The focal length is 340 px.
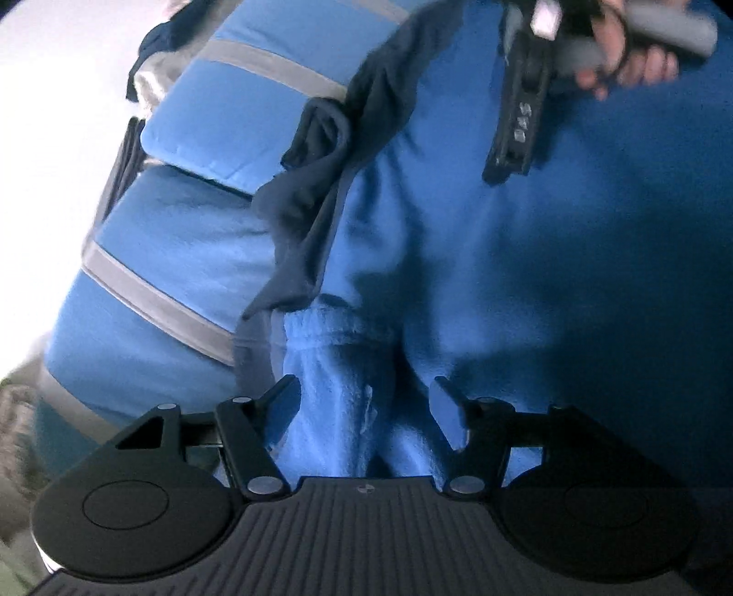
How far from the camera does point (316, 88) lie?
408mm

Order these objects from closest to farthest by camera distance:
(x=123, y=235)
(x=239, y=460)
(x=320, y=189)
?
(x=239, y=460)
(x=320, y=189)
(x=123, y=235)

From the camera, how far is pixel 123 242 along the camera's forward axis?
0.379 m

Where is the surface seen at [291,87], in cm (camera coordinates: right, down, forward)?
(-10.4, -31.0, 40.1)

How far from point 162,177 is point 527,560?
1.774ft

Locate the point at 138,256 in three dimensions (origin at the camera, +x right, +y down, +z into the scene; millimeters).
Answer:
(-303, -70, 381)

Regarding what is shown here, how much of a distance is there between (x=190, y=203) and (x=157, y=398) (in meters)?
0.264

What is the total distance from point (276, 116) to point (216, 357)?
0.335 metres

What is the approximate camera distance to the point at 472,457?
0.227 feet

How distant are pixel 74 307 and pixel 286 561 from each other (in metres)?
0.517

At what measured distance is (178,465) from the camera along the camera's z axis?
0.061 m

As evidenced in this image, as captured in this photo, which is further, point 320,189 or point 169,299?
point 169,299

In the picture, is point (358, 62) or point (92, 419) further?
point (358, 62)

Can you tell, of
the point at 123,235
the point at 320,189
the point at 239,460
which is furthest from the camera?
the point at 123,235

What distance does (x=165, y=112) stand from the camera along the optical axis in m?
0.383

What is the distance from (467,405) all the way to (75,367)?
1.691 feet

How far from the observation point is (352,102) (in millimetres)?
355

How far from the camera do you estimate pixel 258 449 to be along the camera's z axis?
73 millimetres

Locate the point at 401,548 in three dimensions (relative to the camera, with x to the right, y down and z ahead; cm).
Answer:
(0.6, 3.8, 4.5)

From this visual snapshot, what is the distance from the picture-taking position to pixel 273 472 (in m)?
0.064

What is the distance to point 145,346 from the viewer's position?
381mm

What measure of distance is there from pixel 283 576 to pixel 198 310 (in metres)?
0.416

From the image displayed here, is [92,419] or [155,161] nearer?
[92,419]
